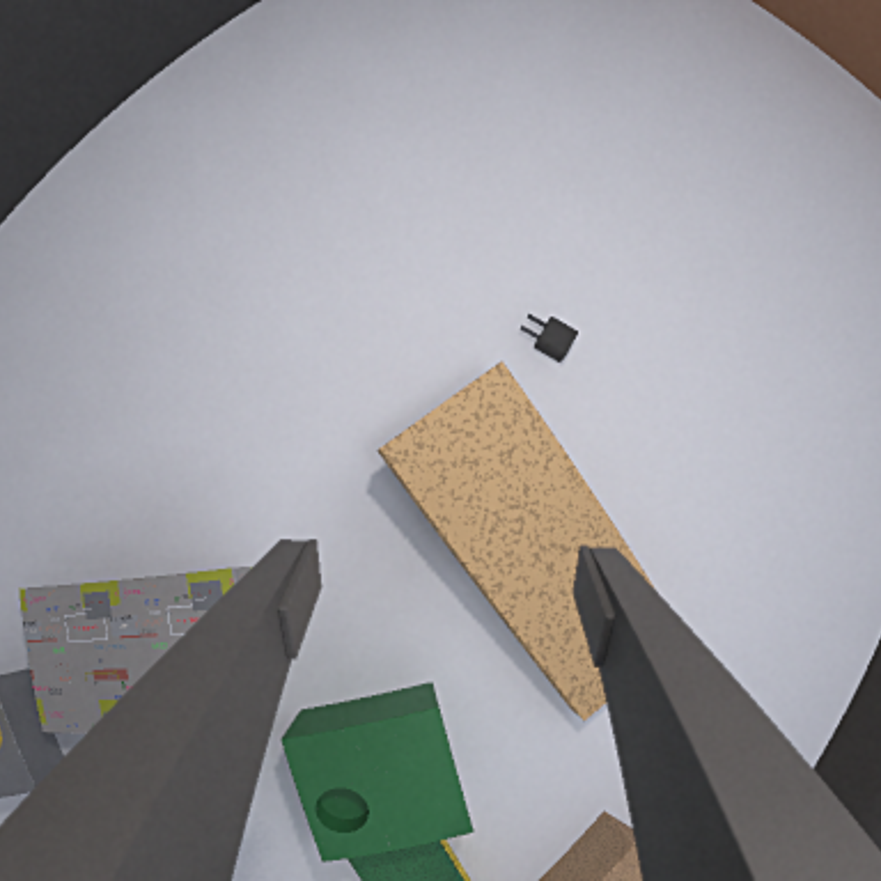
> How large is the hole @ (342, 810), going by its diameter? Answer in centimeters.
3.5 cm
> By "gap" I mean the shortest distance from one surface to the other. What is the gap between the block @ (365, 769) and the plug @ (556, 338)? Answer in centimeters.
27.2 cm
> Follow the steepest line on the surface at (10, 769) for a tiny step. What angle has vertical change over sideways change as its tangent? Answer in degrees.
0 deg
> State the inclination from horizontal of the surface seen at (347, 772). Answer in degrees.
0 deg
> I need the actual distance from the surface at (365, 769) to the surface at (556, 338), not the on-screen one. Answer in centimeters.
34.5 cm
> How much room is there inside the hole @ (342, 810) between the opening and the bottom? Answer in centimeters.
2.2 cm
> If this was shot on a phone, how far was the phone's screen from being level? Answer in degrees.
13 deg
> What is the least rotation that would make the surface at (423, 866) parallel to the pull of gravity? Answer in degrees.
90 deg
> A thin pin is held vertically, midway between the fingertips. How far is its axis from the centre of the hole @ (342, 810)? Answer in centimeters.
17.4 cm
